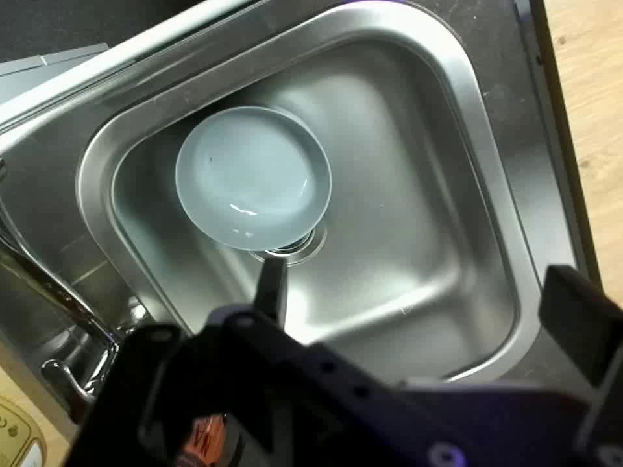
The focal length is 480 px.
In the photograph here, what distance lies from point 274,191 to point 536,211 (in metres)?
0.301

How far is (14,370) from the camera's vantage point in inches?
21.91

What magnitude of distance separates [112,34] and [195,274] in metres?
1.015

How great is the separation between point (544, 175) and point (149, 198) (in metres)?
0.430

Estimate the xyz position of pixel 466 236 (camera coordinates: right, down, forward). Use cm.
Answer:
(19.9, 0.4, 60.7)

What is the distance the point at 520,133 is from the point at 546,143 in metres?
0.028

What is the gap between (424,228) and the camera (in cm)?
63.7

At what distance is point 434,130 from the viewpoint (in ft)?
1.794

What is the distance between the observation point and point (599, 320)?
126 mm

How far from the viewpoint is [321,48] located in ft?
1.314

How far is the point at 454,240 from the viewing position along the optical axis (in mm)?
632

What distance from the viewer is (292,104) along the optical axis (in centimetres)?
55.6

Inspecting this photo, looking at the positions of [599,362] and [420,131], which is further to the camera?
[420,131]

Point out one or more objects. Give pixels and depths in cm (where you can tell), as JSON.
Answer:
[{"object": "faucet", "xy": [27, 253], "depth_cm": 36.8}, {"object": "cup", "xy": [207, 442]}, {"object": "pale bowl", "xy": [253, 179], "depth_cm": 59.3}]

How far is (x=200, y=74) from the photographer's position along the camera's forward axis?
15.77 inches

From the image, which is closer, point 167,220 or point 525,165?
point 525,165

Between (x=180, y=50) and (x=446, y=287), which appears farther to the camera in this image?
(x=446, y=287)

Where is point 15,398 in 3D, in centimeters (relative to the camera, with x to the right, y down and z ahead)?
(-35.2, 19.7, 57.0)
